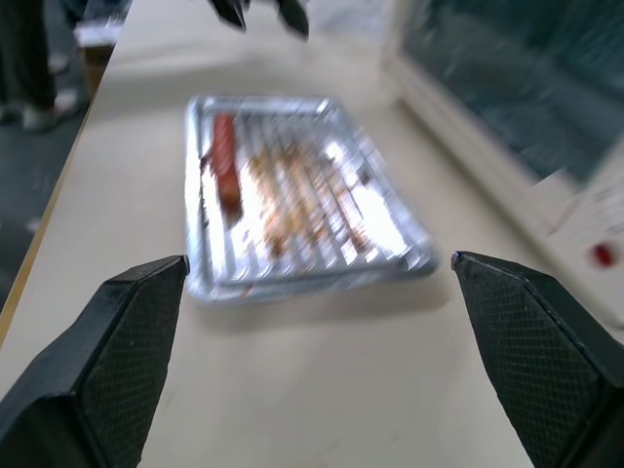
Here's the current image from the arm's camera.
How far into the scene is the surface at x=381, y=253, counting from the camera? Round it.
0.24 m
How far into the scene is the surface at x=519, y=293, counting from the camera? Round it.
0.07 m
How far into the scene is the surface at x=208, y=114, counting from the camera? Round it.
0.34 m
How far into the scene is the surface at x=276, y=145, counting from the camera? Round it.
0.32 m
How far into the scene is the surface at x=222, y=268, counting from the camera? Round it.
0.22 m
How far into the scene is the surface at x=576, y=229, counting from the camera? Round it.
0.22 m
